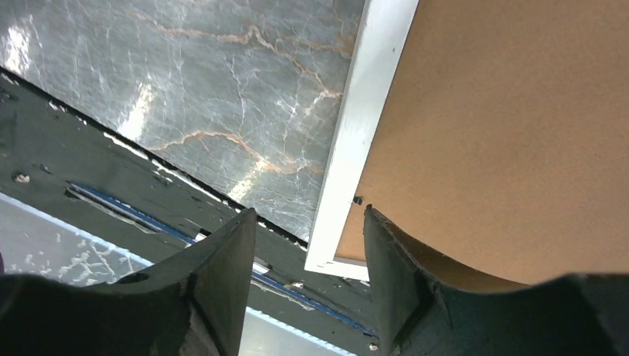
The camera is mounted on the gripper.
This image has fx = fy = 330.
Find the distance between the surface at (15,241) and the surface at (445,131). I need it in centimetres.
~37.5 centimetres
What's the distance to the surface at (549,196) from the camera position? I need it in centimetres.
Looks like 19.3 centimetres.
Determine whether the surface at (343,260) is located at a distance greater than 10 centimetres from the camera. True or false?
true
How far away does the surface at (445,131) sit from the point where this was shot? I need it in centimetres.
The surface at (445,131) sits about 17.3 centimetres away.
